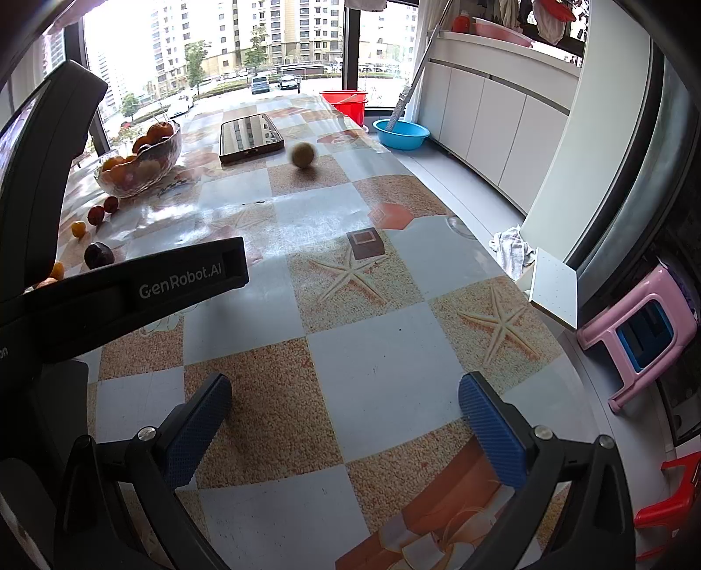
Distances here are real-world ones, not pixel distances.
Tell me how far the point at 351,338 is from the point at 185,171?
0.902 ft

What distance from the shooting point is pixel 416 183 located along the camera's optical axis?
211 millimetres

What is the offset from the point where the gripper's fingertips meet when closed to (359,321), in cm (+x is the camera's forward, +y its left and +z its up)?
(0.5, -0.7, 2.6)

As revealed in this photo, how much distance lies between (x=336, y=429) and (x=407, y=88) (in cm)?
181.6

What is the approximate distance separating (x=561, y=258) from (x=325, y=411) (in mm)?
1133

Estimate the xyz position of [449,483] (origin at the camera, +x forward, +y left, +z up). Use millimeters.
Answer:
(85, -43, -74)

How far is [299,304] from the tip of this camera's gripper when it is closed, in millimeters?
43

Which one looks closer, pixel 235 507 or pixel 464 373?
pixel 235 507

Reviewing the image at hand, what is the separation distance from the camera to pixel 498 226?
41.93 inches

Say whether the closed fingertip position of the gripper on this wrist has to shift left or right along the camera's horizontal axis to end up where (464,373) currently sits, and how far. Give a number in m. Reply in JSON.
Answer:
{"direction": "right", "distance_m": 0.056}

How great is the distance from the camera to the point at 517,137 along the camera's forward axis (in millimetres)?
894

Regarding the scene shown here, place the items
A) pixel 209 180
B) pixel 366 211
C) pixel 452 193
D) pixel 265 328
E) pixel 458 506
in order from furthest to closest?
pixel 452 193
pixel 209 180
pixel 366 211
pixel 265 328
pixel 458 506

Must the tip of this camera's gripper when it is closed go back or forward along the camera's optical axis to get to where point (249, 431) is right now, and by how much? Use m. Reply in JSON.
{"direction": "back", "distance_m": 0.028}

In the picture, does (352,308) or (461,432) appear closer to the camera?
(461,432)

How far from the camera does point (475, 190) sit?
1229 millimetres

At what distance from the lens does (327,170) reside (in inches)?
8.86

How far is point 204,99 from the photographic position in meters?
2.121

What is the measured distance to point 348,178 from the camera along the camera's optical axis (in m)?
0.215

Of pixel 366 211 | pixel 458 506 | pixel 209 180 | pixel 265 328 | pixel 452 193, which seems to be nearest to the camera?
pixel 458 506

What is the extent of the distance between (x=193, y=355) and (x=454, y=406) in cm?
12.8

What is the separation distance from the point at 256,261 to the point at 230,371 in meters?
0.070

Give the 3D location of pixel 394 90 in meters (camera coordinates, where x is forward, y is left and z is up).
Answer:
(1.545, -0.386, 1.576)

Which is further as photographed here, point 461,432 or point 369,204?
point 369,204

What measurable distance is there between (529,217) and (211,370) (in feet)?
4.014

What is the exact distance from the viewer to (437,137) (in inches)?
57.09

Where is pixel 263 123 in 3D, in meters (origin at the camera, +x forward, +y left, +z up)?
(0.302, 0.110, 0.242)

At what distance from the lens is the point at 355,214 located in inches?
7.25
